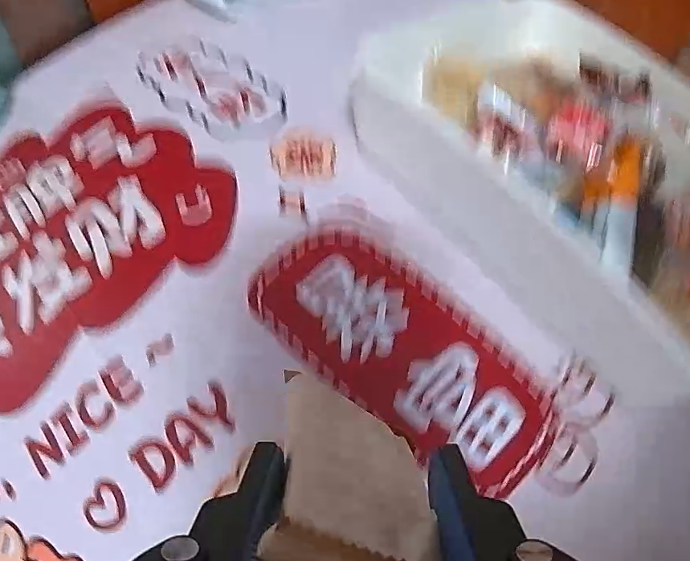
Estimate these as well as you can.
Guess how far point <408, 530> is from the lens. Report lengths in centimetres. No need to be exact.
10

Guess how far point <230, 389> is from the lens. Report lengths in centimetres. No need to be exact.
29

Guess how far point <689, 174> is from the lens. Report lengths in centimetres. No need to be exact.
36

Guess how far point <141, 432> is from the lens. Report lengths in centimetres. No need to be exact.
27

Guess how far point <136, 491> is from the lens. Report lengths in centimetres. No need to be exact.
25

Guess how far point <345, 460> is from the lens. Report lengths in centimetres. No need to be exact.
11

